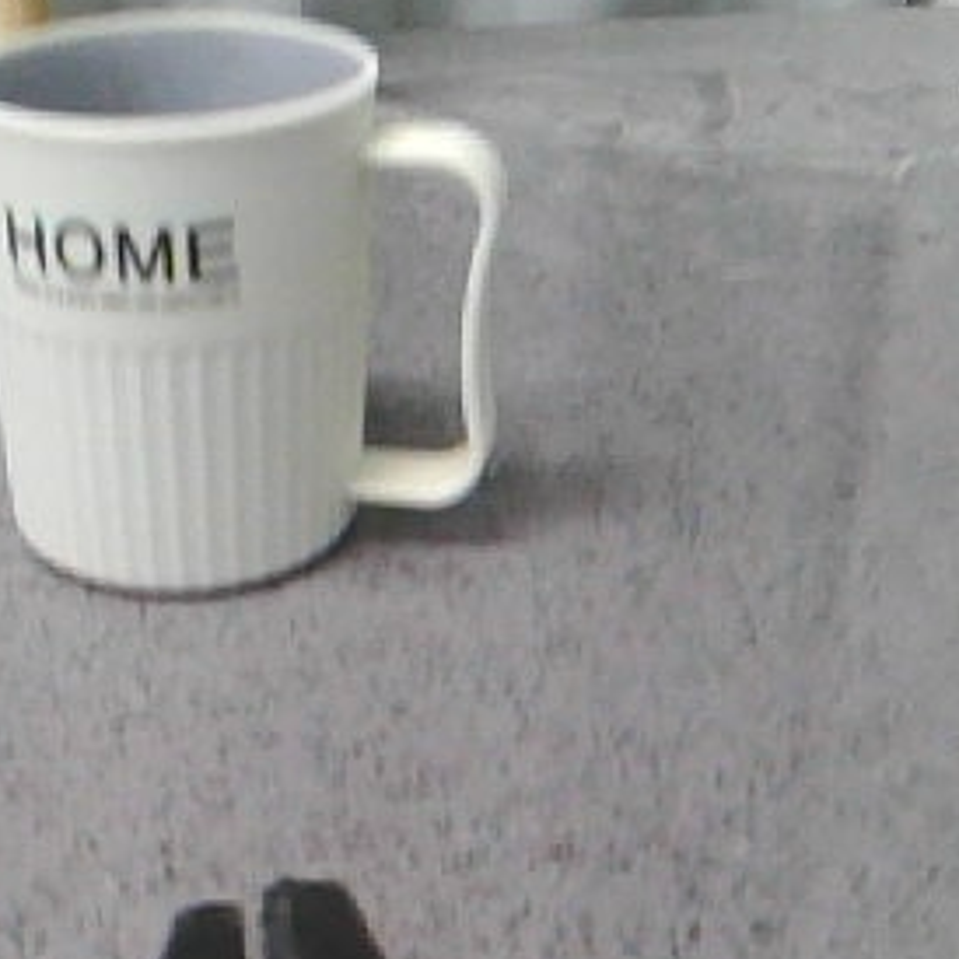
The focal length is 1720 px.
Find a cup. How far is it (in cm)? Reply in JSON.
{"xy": [169, 162], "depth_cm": 30.6}
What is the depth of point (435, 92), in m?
0.674
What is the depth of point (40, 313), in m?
0.330
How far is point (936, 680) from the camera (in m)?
0.324
